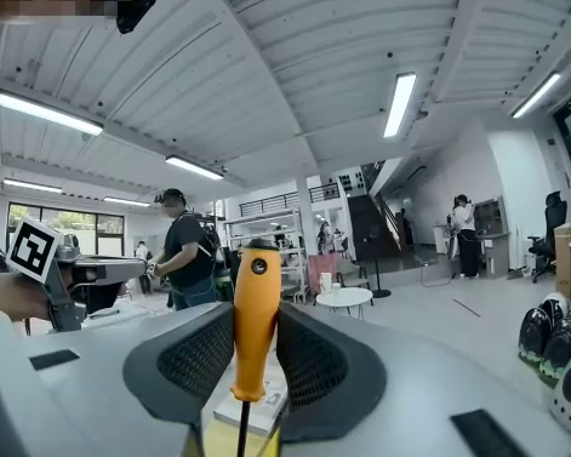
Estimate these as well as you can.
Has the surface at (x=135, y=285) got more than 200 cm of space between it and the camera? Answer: Yes.
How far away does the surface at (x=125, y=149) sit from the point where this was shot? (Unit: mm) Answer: 2151 mm.
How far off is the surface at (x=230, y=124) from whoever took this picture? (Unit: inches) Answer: 90.6 in.
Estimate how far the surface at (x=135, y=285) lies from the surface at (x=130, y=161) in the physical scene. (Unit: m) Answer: 4.292 m.
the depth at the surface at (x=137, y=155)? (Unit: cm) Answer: 242.6 cm.
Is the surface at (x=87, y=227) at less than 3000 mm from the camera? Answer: No.
